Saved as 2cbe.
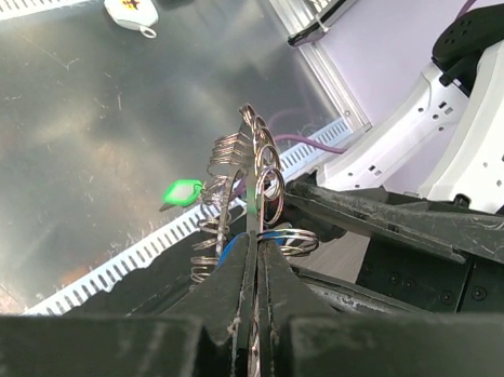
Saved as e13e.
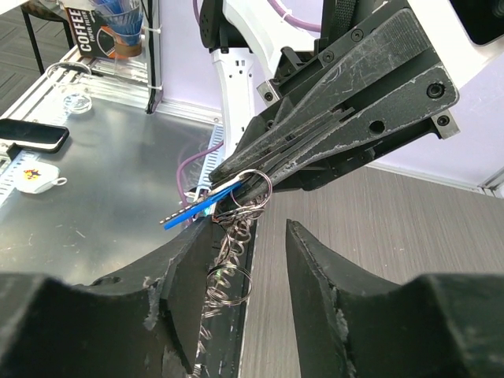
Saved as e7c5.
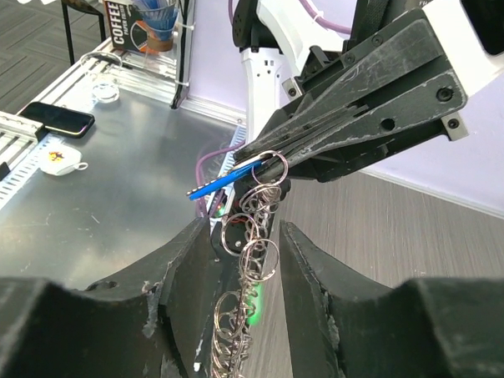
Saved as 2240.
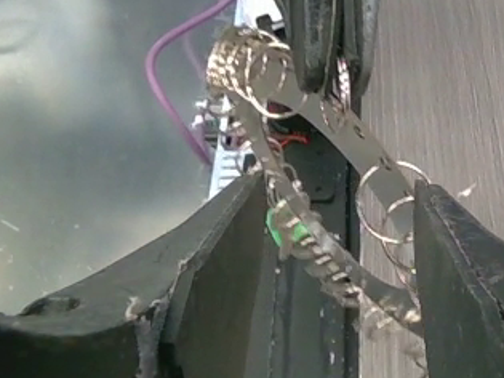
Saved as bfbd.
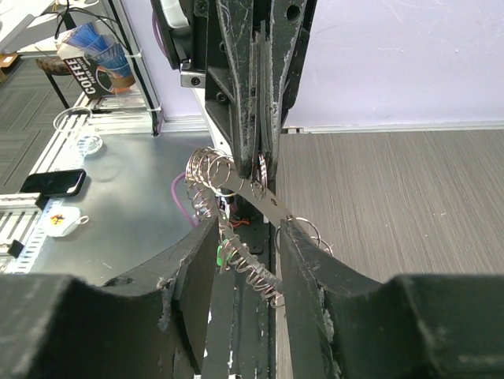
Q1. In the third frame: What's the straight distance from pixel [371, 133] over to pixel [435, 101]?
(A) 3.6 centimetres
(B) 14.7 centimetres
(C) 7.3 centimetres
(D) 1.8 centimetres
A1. A

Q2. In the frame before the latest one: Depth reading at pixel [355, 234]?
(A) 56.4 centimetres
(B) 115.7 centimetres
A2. A

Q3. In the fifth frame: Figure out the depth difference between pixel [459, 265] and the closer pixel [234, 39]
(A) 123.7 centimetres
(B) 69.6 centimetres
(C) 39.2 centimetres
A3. C

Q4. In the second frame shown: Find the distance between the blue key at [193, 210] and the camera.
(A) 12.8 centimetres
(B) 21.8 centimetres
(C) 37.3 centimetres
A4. A

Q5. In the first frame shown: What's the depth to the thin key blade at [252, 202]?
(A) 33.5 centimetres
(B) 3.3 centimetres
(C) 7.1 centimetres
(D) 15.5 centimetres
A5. D

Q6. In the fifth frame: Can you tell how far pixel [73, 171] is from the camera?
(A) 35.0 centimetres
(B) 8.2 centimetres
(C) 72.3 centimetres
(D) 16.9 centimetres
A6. C

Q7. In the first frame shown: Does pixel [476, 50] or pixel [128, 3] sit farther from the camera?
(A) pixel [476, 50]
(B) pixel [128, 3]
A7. B

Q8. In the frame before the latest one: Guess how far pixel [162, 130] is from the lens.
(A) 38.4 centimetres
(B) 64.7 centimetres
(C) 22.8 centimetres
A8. B

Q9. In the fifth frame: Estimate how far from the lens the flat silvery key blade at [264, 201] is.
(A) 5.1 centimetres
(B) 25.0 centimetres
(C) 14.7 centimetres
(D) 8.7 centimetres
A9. C

